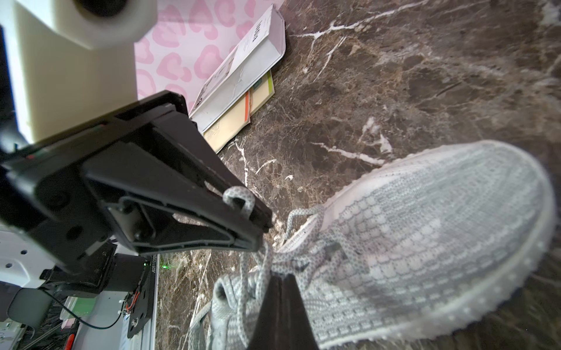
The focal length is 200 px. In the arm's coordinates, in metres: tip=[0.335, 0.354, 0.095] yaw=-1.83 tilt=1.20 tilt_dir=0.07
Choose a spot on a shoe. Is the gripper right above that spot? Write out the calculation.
Shoe: pixel (423, 244)
Spot straight below the gripper: (351, 301)
Error right in the image ~ 0.061 m
Error up in the image ~ 0.017 m
Image right, in the arm's axes = (cos(yaw), sin(yaw)) = (cos(-1.83), sin(-1.83)) = (-0.256, -0.967)
Image up, in the arm's axes = (-sin(yaw), cos(yaw)) = (0.967, -0.256)
Move = error right * image right + error up * image up = 0.061 * (-0.256, -0.967) + 0.017 * (0.967, -0.256) = (0.001, -0.063) m
New position = tip + move = (0.335, 0.354) + (0.001, -0.063) = (0.336, 0.291) m
Length of the move = sqrt(0.001**2 + (-0.063)**2) = 0.063 m
Lined up (within 0.02 m)? 0.063 >= 0.02, so no
